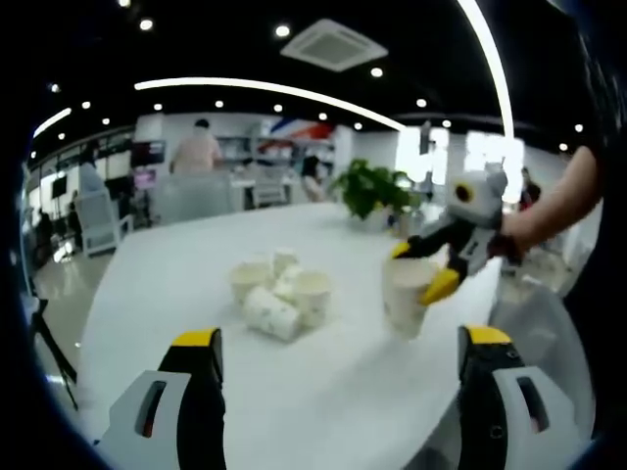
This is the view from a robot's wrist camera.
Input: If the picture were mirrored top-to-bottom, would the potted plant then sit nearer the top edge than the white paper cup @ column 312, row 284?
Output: no
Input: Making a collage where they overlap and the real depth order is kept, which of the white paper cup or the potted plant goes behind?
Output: the potted plant
